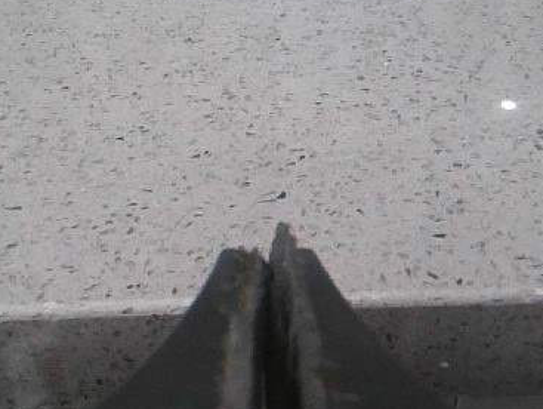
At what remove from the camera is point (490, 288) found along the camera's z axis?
0.175 m

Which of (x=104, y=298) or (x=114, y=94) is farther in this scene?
(x=114, y=94)

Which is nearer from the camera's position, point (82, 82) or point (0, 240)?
point (0, 240)

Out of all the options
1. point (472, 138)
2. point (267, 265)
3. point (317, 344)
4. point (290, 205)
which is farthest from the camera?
point (472, 138)

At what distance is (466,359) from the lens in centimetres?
18.2

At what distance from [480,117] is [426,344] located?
0.272 feet

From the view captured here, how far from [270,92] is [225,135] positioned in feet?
0.090

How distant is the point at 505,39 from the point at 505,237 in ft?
0.354

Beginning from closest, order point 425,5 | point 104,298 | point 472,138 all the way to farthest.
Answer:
point 104,298 < point 472,138 < point 425,5

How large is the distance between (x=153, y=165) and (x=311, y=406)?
142 millimetres

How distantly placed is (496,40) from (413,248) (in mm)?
117

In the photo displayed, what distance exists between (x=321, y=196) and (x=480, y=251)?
0.044 m

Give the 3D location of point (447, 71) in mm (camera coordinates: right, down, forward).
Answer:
(61, -46, 249)

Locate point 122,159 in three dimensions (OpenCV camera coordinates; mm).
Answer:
(-44, -13, 214)

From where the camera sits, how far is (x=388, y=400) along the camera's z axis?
0.254ft

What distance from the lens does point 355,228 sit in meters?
0.191

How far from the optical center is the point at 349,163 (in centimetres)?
21.1

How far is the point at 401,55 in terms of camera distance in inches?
10.13

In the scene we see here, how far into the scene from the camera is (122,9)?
0.948 feet

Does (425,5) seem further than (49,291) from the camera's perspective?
Yes

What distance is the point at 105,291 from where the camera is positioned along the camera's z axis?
0.176m

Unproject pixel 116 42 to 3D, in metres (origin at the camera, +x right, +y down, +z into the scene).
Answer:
(-0.058, -0.061, 0.268)

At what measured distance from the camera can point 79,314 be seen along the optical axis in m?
0.172
